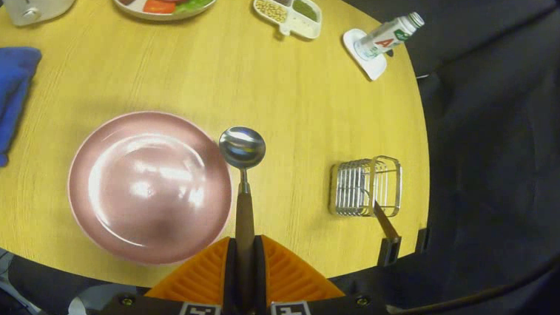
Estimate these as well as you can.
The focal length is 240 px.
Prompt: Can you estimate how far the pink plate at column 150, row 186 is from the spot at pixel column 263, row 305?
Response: 24.5 centimeters.

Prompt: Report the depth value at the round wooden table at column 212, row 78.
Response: 33.6 centimeters.

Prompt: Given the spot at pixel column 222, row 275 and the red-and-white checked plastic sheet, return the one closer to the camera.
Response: There isn't a red-and-white checked plastic sheet in this view.

